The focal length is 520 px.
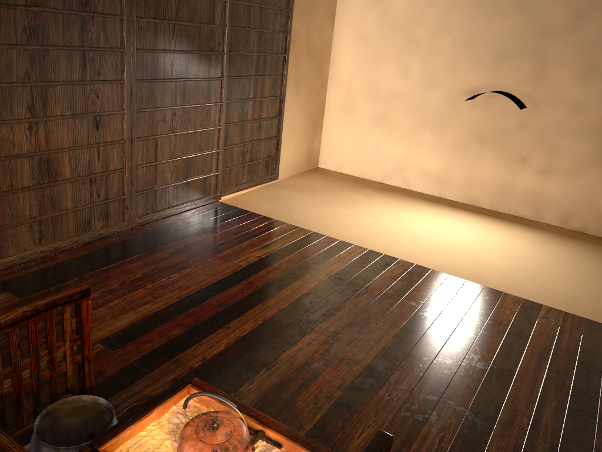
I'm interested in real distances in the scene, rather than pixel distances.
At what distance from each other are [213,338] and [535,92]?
3.66 meters

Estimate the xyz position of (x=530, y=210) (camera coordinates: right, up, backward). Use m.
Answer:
(2.14, 0.00, -4.85)

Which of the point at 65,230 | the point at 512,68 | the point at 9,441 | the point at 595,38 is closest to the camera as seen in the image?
the point at 9,441

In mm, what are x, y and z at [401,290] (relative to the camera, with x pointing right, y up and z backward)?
(610, -484, -3172)

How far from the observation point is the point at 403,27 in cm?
509

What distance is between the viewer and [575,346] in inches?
108

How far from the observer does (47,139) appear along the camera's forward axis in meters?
2.97

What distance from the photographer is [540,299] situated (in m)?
3.35

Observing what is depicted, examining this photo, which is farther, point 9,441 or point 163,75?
point 163,75

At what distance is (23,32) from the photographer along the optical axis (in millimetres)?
2700

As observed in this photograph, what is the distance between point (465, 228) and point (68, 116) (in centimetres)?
321

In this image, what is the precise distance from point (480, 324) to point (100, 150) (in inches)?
98.6

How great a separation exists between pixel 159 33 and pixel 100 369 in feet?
7.32

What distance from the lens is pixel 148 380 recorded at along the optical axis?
216 cm

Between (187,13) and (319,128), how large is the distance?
94.4 inches

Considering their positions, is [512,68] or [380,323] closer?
[380,323]

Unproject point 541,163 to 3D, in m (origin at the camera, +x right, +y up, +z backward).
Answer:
(2.17, 0.42, -4.71)

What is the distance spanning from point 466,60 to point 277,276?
2.97m

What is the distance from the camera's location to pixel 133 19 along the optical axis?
3.23 metres

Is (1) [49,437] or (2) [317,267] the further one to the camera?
(2) [317,267]

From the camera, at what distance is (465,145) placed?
503 centimetres

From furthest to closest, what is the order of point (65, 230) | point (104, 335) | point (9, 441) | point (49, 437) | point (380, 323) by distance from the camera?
point (65, 230) > point (380, 323) > point (104, 335) > point (49, 437) > point (9, 441)

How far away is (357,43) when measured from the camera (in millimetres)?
5371
